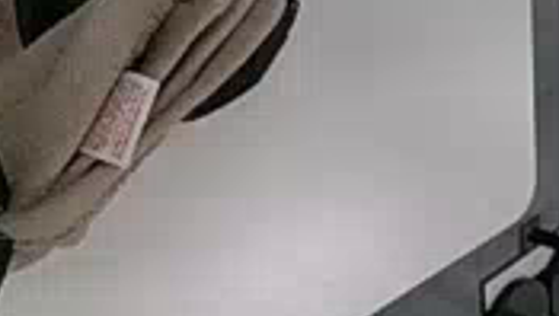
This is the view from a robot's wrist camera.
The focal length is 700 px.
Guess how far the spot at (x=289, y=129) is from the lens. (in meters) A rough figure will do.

The spot at (x=289, y=129) sits about 0.53 m away.

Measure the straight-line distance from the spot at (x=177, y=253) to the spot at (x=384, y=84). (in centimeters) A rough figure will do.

The distance is about 22 cm.

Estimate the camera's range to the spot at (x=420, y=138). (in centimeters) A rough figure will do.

The spot at (x=420, y=138) sits about 62 cm away.

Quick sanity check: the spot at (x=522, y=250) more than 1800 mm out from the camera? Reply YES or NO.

YES.

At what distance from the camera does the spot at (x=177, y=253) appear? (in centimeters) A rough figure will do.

49 cm from the camera.

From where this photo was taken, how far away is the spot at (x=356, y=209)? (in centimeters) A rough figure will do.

I'd estimate 59 cm.

